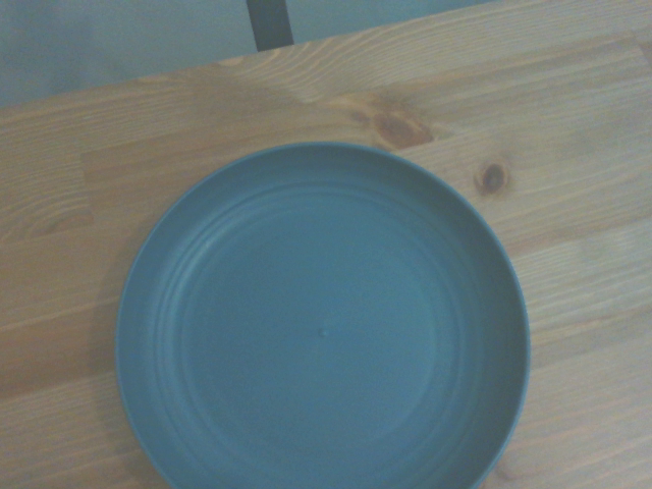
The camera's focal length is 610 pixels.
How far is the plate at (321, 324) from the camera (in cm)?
29.6
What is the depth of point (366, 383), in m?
0.31
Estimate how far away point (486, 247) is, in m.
0.32
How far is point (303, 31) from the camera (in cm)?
79.0
